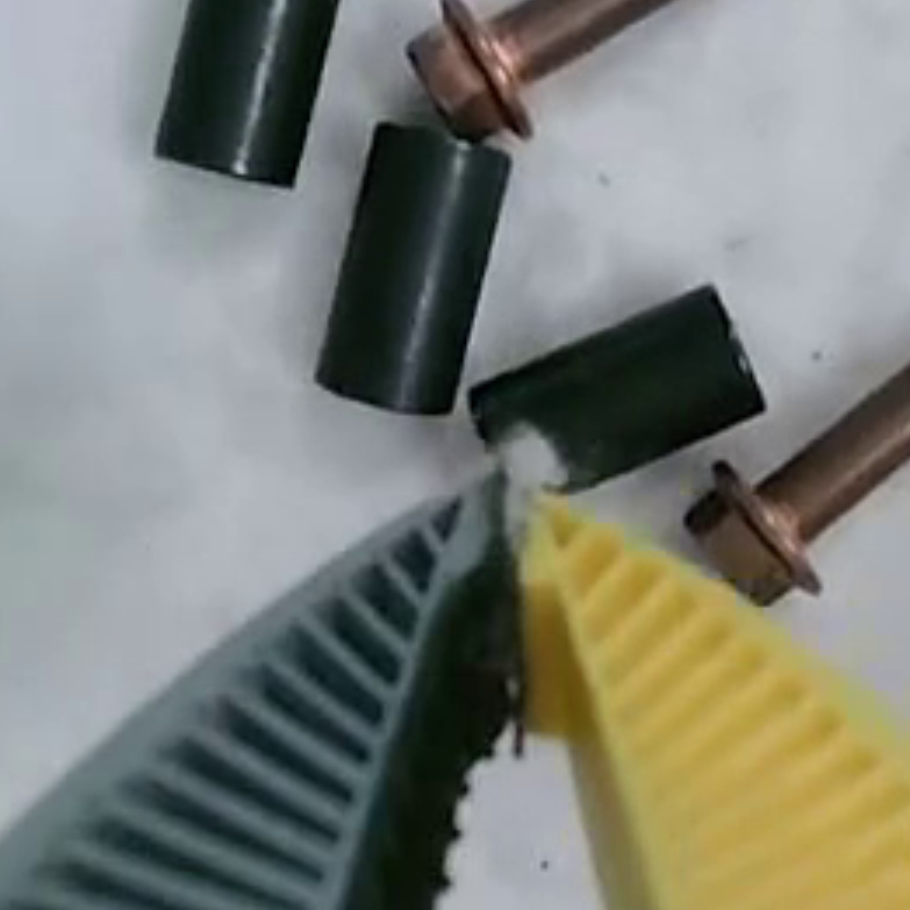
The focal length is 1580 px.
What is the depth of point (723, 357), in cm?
17.7
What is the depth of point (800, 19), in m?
0.189
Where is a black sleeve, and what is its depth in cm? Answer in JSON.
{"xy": [618, 388], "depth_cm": 17.5}
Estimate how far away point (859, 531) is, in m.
0.193
